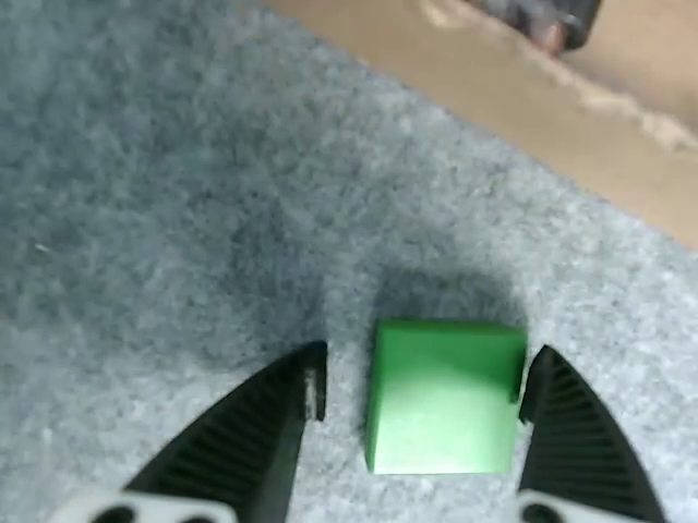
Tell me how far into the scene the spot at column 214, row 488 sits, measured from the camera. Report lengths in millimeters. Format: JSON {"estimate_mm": 81}
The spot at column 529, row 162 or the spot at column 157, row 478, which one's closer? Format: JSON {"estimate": "spot at column 157, row 478"}
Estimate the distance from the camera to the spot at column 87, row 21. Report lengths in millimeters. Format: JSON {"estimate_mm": 131}
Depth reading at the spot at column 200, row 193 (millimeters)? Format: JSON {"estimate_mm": 138}
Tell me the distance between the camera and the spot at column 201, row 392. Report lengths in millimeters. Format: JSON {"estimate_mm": 144}
